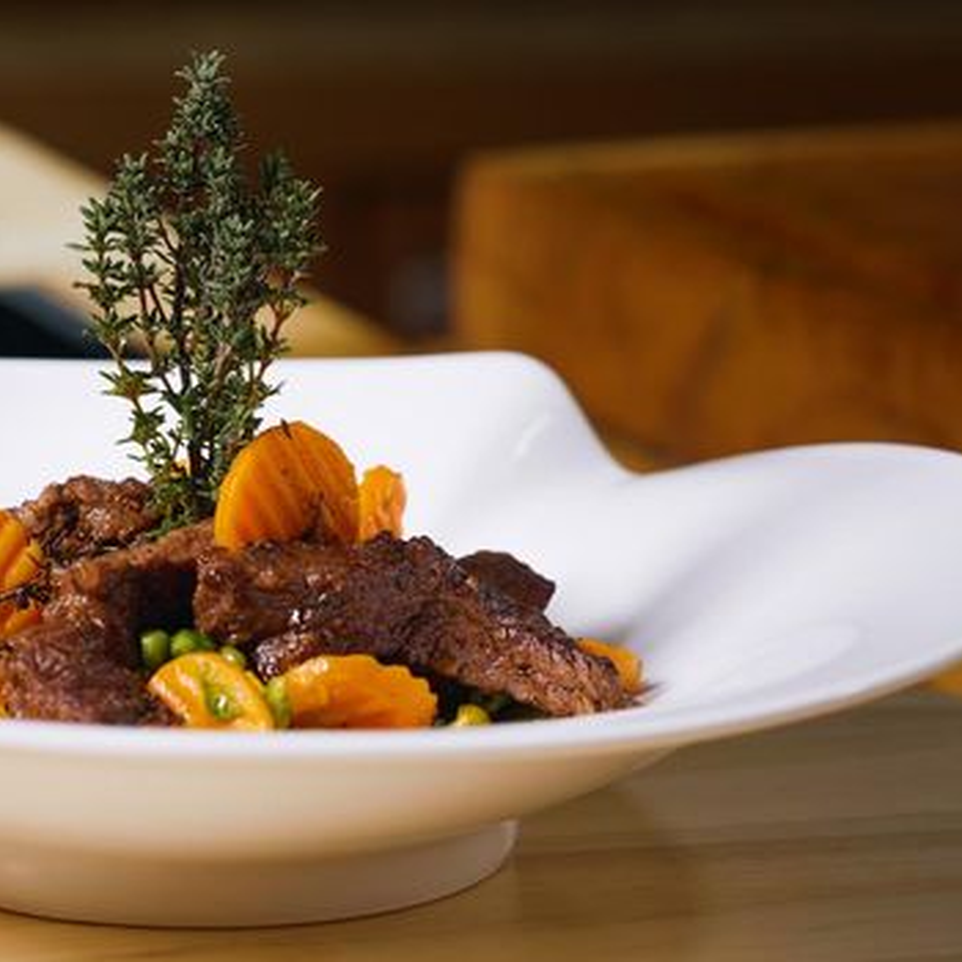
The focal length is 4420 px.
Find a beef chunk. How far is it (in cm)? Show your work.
Pixel: (394, 619)
Edge pixels: (202, 575), (614, 674)
Size in the image = √((614 − 202)² + (674 − 575)²) = 424 px
Real size ≈ 7.2 cm
Depth = focal length × real size / size in the image = 4420 × 7.2 / 424 = 75.1 cm
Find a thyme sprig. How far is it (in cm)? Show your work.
Pixel: (193, 289)
Edge pixels: (171, 526), (210, 53)
Size in the image = √((210 − 171)² + (526 − 53)²) = 475 px
Real size ≈ 8.5 cm
Depth = focal length × real size / size in the image = 4420 × 8.5 / 475 = 79.1 cm
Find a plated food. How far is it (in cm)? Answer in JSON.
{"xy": [185, 584], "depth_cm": 76.7}
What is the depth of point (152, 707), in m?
0.733
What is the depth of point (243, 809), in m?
0.694
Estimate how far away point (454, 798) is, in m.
0.700
